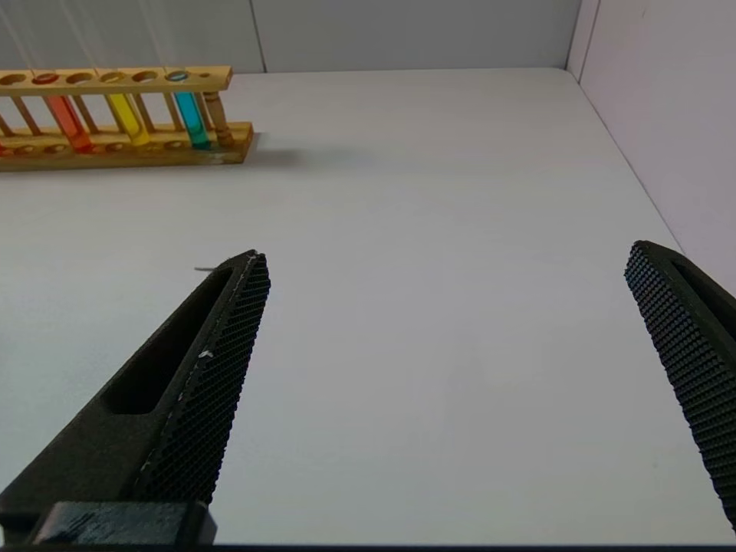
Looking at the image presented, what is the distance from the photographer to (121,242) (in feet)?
1.41

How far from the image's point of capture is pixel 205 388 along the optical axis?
85 mm

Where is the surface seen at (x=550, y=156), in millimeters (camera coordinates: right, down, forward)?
(203, -132, 539)

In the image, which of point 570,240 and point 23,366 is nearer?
point 23,366

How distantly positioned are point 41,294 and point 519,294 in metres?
0.34

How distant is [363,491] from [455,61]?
25.74 inches

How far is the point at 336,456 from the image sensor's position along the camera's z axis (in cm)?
26.3

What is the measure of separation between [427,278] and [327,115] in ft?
1.08

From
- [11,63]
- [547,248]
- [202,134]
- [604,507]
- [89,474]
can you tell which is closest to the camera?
[89,474]

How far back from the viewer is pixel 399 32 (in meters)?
0.70

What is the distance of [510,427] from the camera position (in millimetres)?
284

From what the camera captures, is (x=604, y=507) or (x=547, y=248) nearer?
(x=604, y=507)

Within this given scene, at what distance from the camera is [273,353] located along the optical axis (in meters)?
0.33

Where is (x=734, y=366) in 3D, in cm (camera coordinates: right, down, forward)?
(6.4, 1.6, 8.1)

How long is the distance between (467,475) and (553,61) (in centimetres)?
67.7

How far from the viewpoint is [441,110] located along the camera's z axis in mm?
634

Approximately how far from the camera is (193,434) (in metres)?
0.08

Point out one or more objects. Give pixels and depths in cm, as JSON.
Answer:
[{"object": "table", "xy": [412, 229], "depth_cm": 44.3}]
